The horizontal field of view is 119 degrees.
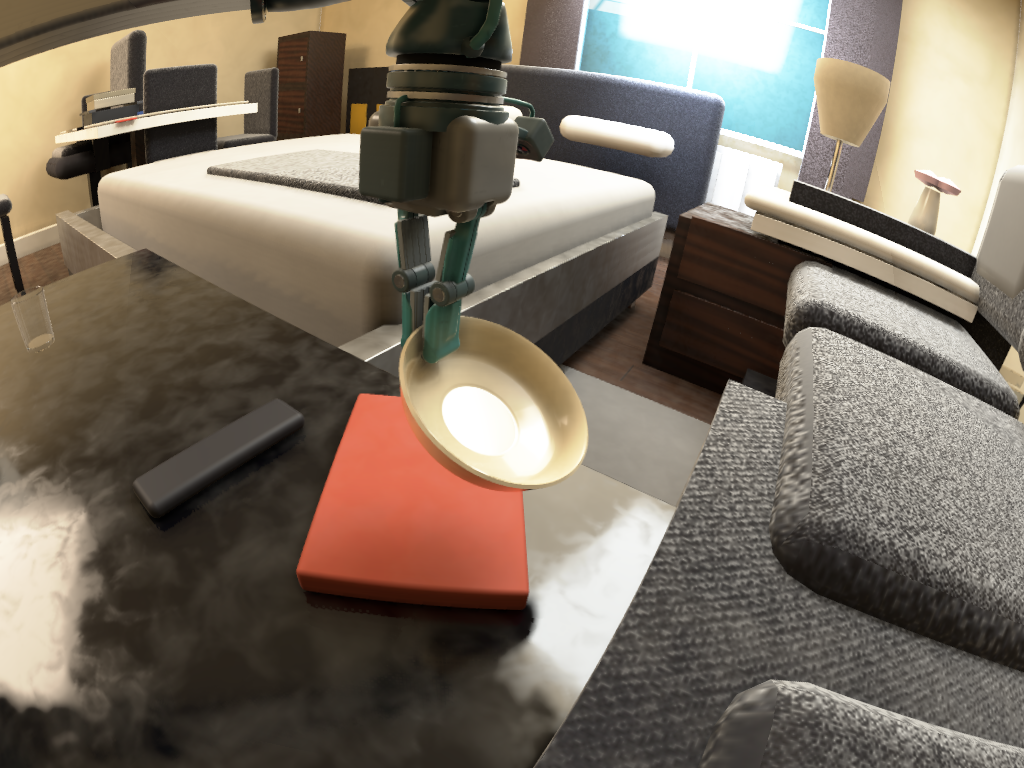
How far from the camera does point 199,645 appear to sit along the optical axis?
0.250 metres

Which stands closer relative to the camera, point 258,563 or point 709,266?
point 258,563

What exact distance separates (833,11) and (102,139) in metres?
4.043

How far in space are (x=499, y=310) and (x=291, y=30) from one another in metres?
4.196

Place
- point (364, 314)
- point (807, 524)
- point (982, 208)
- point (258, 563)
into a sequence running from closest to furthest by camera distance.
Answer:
point (258, 563) → point (807, 524) → point (364, 314) → point (982, 208)

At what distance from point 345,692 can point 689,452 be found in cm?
111.8

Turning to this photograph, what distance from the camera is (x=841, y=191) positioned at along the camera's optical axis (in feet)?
6.824

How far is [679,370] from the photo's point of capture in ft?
5.137

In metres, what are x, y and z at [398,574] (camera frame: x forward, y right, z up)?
(0.307, -0.076, -0.127)

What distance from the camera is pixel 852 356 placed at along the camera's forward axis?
0.634 meters

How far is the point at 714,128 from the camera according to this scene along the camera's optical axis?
221.5 cm

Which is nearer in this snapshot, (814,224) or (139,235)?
(814,224)

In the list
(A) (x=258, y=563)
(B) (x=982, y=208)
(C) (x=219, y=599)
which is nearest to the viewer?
(C) (x=219, y=599)

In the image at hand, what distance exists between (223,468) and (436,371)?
0.226 metres

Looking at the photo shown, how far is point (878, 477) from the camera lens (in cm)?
38.8

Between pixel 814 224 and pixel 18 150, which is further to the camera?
pixel 18 150

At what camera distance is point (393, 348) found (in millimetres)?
692

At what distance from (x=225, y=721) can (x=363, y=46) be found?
14.663ft

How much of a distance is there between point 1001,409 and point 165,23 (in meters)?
4.755

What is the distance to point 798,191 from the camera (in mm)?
1169

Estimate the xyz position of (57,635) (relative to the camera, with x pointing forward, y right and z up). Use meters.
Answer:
(0.213, -0.327, -0.181)

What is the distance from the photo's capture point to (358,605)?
0.305 m

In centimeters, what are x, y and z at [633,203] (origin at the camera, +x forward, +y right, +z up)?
(152.4, 40.2, 59.7)
